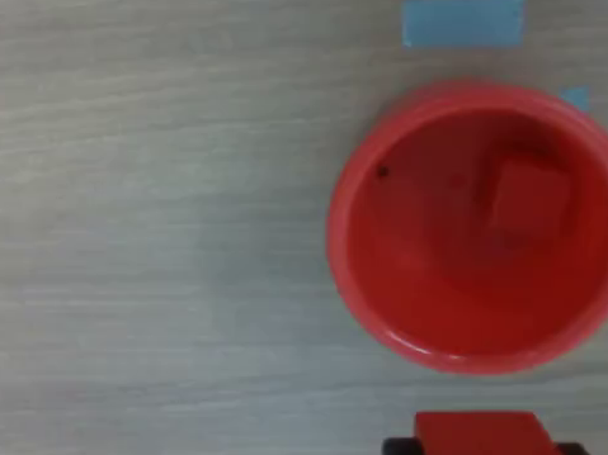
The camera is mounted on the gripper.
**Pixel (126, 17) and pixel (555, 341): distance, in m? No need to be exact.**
0.19 metres.

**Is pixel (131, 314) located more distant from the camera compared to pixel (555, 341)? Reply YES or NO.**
YES.

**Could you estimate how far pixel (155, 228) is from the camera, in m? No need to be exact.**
0.33 metres.

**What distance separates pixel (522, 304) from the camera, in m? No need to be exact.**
0.27 metres.

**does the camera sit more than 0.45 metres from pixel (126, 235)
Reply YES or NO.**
NO.

